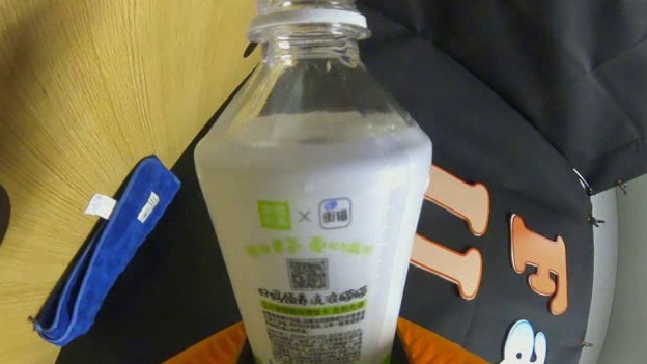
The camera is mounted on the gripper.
Operator: which one is more distant the spot at (249, 138) or the spot at (417, 363)
Robot: I think the spot at (417, 363).
Operator: Tell me the distance between the camera and the spot at (361, 334). In centimetres, please.
Robot: That's 8.5 centimetres.
Operator: Along the viewing direction, how far away is the spot at (359, 283) (centimetres)?
Robot: Its depth is about 7.6 centimetres.
Operator: When you look at this photo, can you tell me which of the two, the spot at (550, 250) or the spot at (314, 134), is positioned farther away from the camera that took it?
Robot: Probably the spot at (550, 250).
Operator: What distance separates the spot at (468, 201) from the camera (centimetres)?
Robot: Estimated at 66.1 centimetres.
